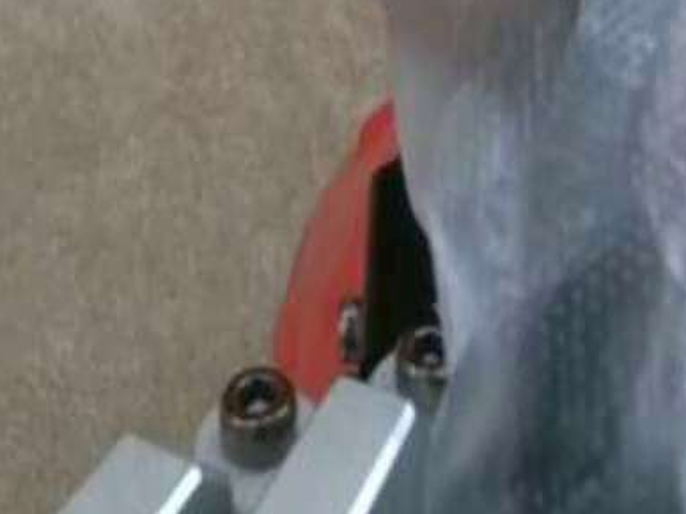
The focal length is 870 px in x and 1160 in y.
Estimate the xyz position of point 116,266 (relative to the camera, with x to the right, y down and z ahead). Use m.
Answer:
(-0.118, 0.003, 0.467)

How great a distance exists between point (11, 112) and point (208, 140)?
10.6 cm

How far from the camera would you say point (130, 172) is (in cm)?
48.8

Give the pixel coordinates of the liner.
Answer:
(610,43)

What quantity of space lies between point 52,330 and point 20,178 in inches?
2.70

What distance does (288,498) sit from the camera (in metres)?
0.08

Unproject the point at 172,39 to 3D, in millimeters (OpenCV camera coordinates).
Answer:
(-101, -99, 524)

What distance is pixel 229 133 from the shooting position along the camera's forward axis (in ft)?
1.67

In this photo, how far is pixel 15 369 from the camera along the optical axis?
0.44m

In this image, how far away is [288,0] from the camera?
55.4 centimetres

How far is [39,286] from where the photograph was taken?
455 mm

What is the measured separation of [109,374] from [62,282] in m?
0.04

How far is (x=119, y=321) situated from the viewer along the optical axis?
457 mm

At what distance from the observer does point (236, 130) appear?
0.51 metres
